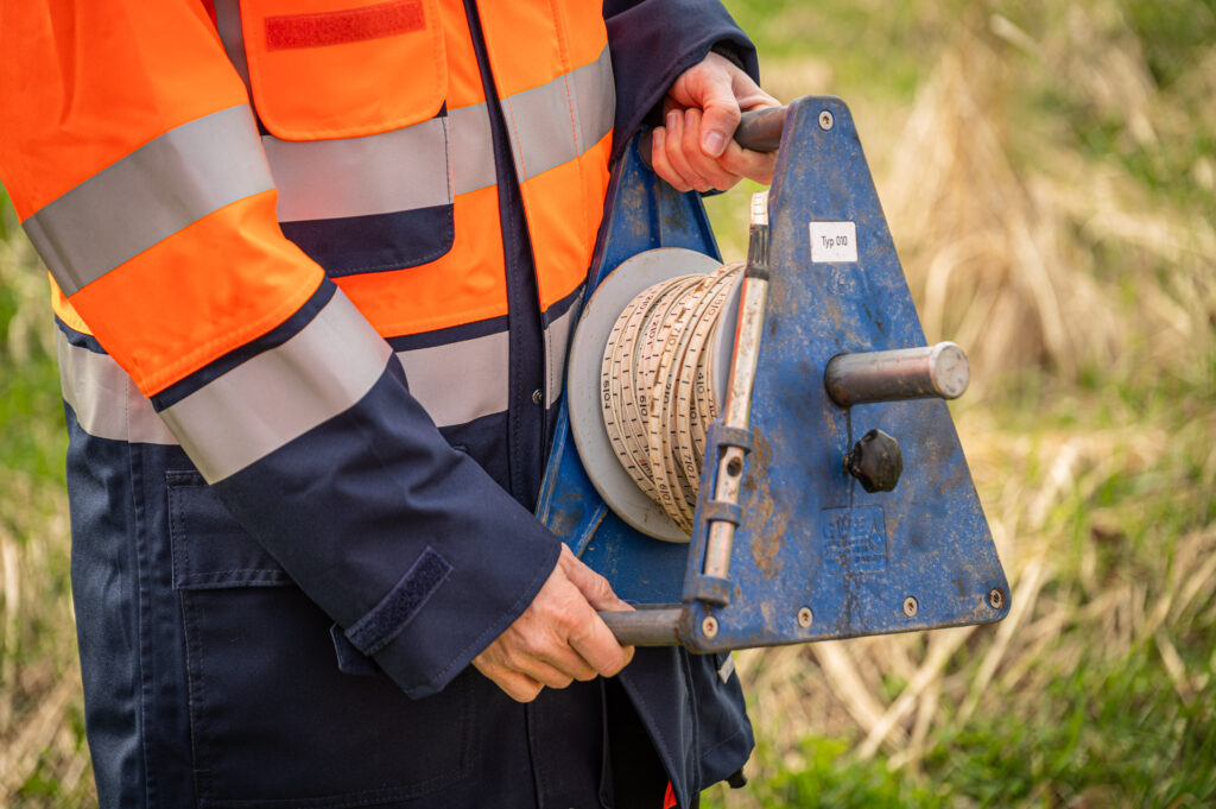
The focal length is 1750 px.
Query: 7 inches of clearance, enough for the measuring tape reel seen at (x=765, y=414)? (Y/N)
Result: N.
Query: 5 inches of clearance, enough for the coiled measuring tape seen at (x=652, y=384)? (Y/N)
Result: Y.
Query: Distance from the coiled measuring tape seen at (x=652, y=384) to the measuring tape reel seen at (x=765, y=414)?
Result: 5.5 inches.
